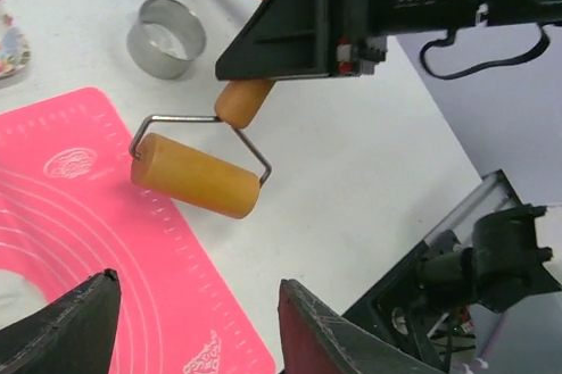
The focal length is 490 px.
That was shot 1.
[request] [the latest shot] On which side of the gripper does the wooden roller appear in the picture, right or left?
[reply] left
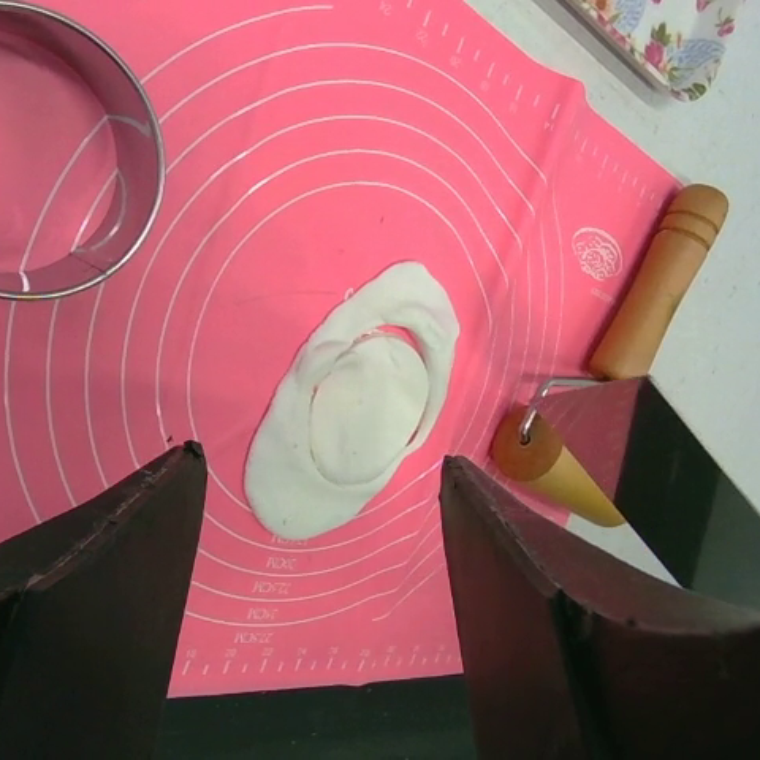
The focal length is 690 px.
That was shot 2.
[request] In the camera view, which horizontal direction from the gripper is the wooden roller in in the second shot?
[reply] right
